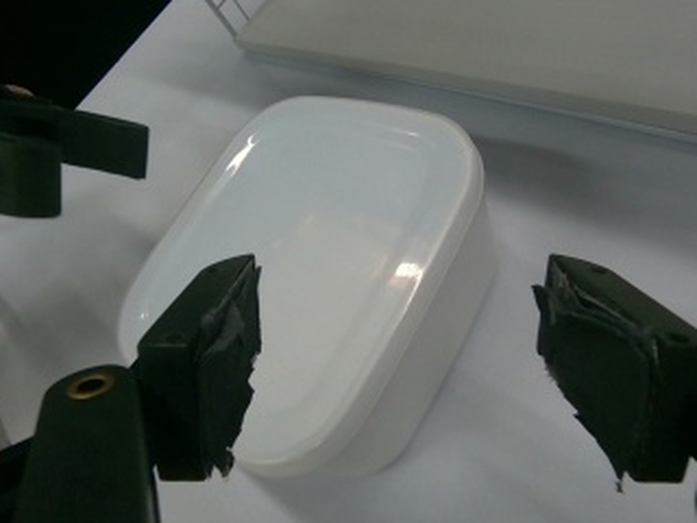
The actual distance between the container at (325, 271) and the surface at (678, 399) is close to 3.9 in.
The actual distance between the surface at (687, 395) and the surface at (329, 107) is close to 5.9 in.
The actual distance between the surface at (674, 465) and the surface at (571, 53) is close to 7.5 in.
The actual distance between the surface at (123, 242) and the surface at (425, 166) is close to 9.5 in.
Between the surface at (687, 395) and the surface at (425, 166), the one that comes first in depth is the surface at (687, 395).
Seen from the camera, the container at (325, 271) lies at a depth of 5.8 in.
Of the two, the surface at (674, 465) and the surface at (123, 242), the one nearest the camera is the surface at (674, 465).
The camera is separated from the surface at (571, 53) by 8.1 in.
